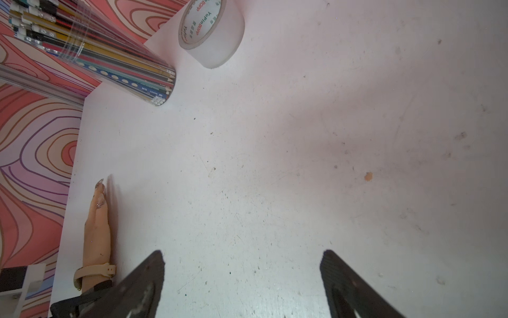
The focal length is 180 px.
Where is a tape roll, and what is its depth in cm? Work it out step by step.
Position in the image: (203, 18)
Opposite edges: (179, 34), (243, 34)
Size in pixels = 243 − 179 = 64 px
Real size ≈ 10.2 cm
Depth = focal length × real size ÷ size in pixels = 180 × 10.2 ÷ 64 = 28.7 cm
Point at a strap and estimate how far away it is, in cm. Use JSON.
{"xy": [104, 269], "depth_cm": 31.6}
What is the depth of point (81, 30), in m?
0.233
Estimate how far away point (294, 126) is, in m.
0.204
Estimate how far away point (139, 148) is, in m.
0.376
